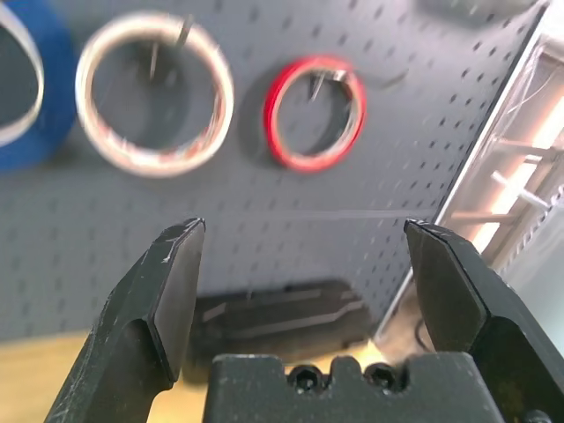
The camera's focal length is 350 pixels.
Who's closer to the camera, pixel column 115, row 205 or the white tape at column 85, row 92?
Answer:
the white tape at column 85, row 92
